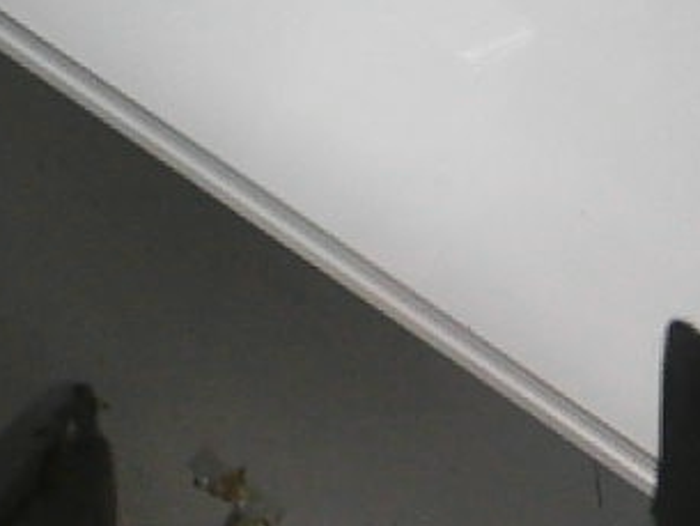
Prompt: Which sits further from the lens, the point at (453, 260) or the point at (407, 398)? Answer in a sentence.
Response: Of the point at (407, 398) and the point at (453, 260), the more remote from the camera is the point at (407, 398).

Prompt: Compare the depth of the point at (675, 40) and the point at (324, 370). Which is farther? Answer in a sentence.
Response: Of the point at (675, 40) and the point at (324, 370), the one farther from the camera is the point at (324, 370).

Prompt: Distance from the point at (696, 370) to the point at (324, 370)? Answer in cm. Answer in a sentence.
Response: The point at (324, 370) and the point at (696, 370) are 101.7 centimeters apart.

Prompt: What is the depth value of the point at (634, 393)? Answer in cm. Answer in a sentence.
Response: The scene depth at the point at (634, 393) is 42.6 centimeters.

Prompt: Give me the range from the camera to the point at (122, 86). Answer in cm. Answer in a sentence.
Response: In this image, the depth of the point at (122, 86) is roughly 44.2 centimeters.

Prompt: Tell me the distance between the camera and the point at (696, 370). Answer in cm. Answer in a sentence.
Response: From the viewpoint of this photo, the point at (696, 370) is 11.2 centimeters away.

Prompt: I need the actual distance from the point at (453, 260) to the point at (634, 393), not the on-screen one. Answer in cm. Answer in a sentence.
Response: The distance from the point at (453, 260) to the point at (634, 393) is 8.3 centimeters.

